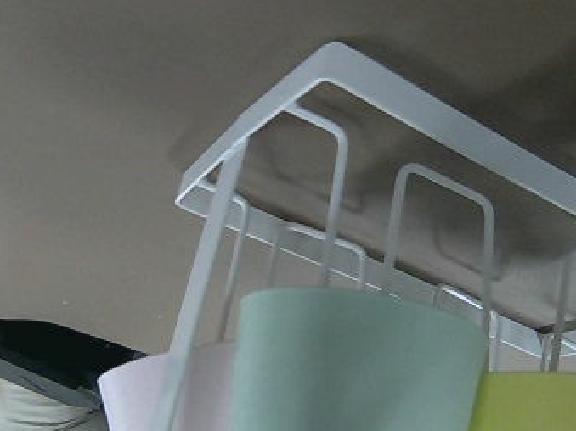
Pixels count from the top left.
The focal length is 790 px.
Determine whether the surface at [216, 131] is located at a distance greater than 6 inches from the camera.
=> yes
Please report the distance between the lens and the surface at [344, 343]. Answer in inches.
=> Estimated at 8.2 inches.
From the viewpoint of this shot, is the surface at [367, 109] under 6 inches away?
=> no
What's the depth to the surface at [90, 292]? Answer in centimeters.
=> 53.3 centimeters, roughly.
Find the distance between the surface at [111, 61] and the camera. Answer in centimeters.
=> Depth: 27.9 centimeters.
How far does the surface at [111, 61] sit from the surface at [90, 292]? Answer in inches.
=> I get 11.2 inches.
